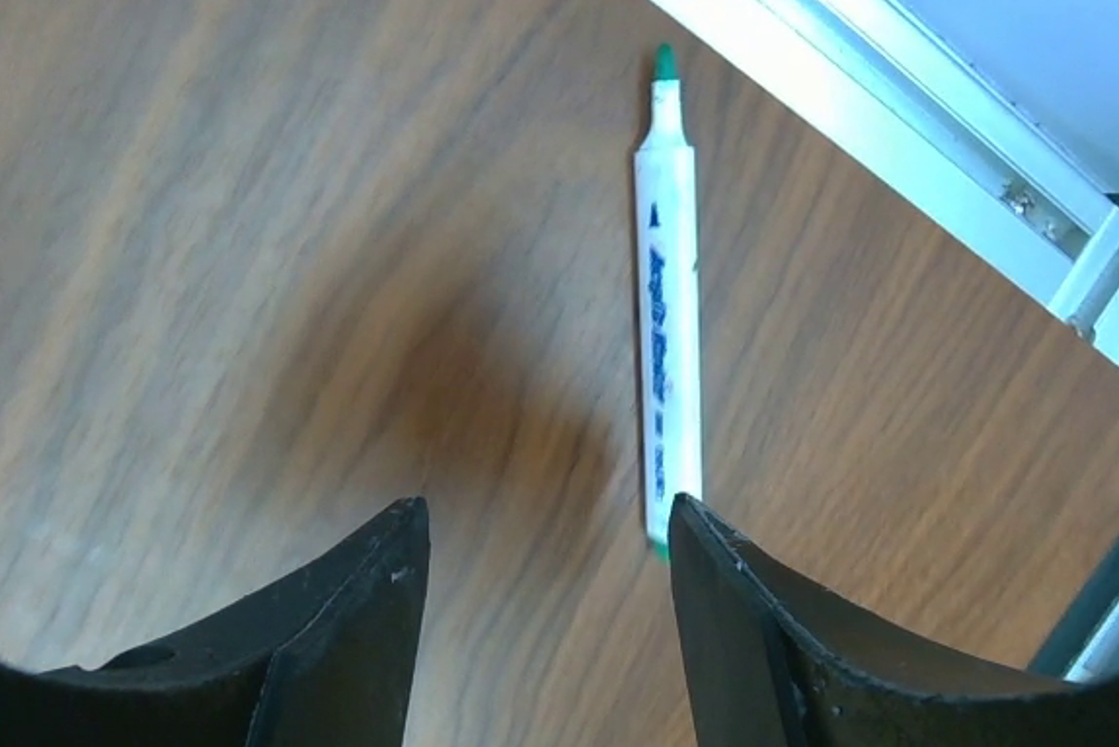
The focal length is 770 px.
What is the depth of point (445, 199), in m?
0.160
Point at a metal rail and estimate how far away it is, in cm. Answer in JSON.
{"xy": [889, 61], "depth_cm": 18.4}
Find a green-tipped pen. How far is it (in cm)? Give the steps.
Pixel: (669, 295)
Endpoints: (636, 301), (698, 300)
Apparent size = √((698 − 636)² + (301 − 300)²) = 62 px
Physical size ≈ 1.4 cm
Depth = focal length × physical size ÷ apparent size = 770 × 1.4 ÷ 62 = 17.4 cm
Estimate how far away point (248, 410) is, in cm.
16.2
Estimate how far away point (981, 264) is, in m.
0.191
